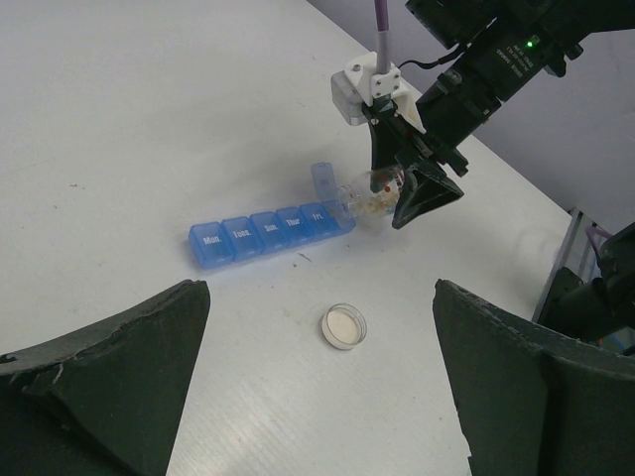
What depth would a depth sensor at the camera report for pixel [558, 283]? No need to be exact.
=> approx. 526 mm
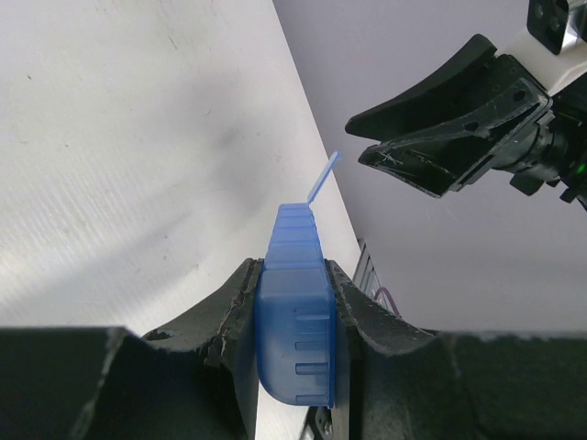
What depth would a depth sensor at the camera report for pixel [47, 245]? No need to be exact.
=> approx. 201 mm
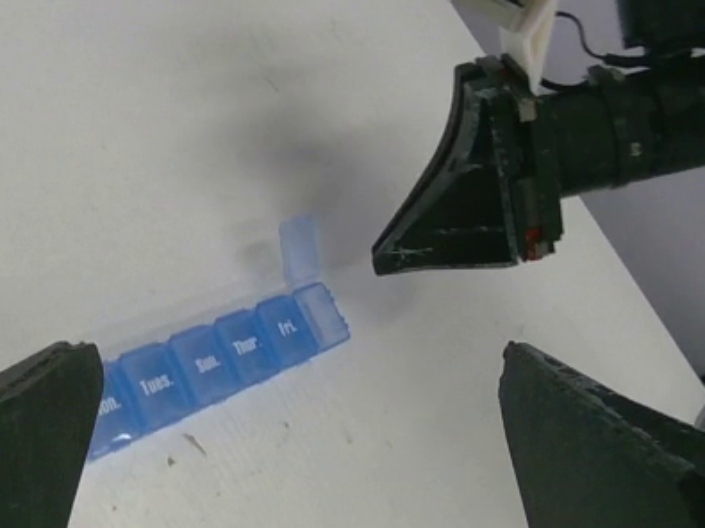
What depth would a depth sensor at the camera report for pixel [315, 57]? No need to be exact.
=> approx. 540 mm
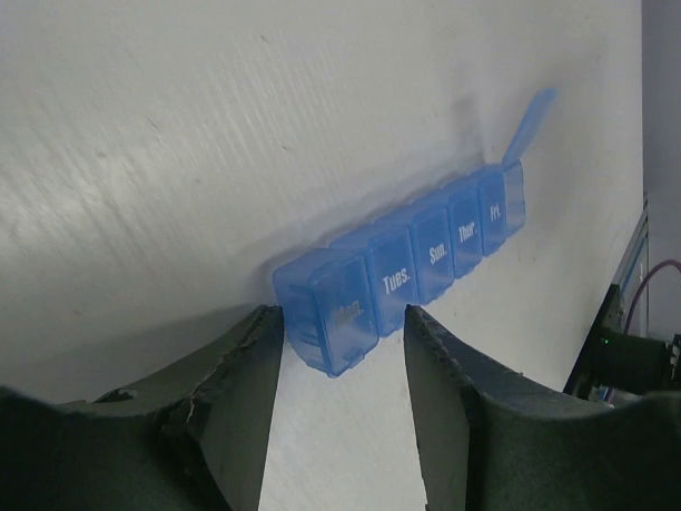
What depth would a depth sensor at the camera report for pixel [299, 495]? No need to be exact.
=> approx. 171 mm
